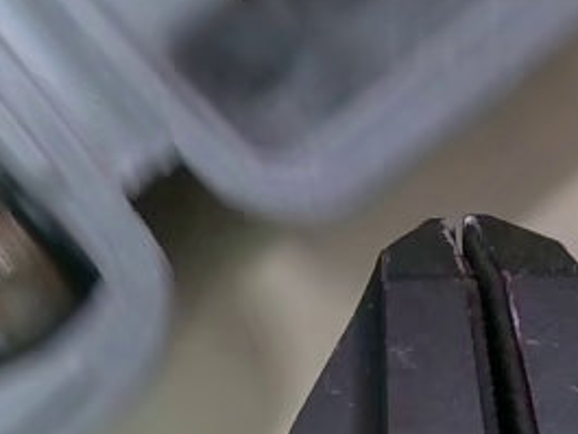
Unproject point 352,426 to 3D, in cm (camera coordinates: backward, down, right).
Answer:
(-6.4, 1.5, 0.5)

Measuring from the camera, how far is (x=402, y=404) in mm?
63

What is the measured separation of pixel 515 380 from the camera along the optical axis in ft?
0.215

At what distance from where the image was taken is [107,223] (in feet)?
0.329

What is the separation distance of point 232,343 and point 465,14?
0.167ft

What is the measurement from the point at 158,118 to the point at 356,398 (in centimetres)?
5.0

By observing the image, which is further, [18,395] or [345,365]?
[18,395]

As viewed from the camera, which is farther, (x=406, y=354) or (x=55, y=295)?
(x=55, y=295)

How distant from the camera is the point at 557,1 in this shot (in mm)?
104

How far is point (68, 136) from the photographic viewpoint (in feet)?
0.338

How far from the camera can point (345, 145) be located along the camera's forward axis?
0.101 metres

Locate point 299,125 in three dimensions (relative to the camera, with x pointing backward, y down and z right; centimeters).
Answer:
(-10.6, -1.1, 0.1)

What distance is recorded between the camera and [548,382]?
0.209 ft

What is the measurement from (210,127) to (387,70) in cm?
2.3

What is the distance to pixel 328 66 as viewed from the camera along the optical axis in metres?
0.108

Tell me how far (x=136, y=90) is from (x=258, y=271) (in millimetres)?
27

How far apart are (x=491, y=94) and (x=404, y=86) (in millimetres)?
11

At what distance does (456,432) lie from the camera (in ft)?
0.200

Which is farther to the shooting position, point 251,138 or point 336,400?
point 251,138

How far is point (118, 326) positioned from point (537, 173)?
5.6cm

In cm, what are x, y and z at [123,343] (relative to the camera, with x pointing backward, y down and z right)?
(-9.8, 1.4, -1.8)
